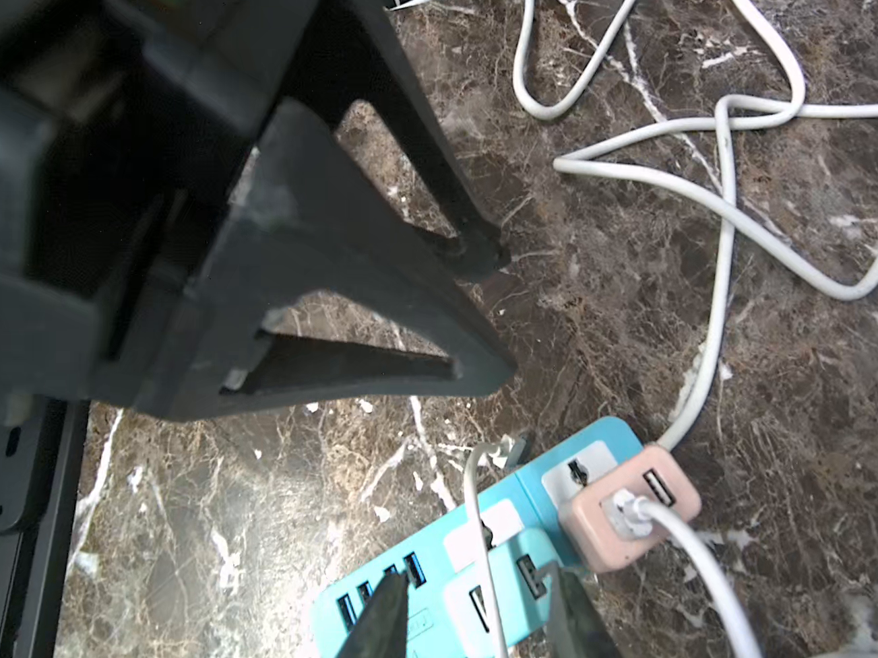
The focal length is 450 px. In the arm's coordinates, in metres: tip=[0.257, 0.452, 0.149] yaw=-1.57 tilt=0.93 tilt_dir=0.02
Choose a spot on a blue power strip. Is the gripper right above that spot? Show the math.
Blue power strip: pixel (433, 555)
Spot straight below the gripper: (478, 590)
Offset right in the picture ≈ -0.020 m
Offset up in the picture ≈ 0.012 m
Picture right, in the arm's axes = (cos(yaw), sin(yaw)) = (cos(-1.57), sin(-1.57)) = (0.001, -1.000)
Picture up, in the arm's axes = (-sin(yaw), cos(yaw)) = (1.000, 0.001)
Move = offset right × picture right + offset up × picture up = -0.020 × (0.001, -1.000) + 0.012 × (1.000, 0.001) = (0.012, 0.020) m
New position = tip + move = (0.257, 0.452) + (0.012, 0.020) = (0.269, 0.472) m
Length of the move = √(0.012² + 0.020²) = 0.023 m
Lined up (within 0.02 m)? 0.023 ≥ 0.02, so no
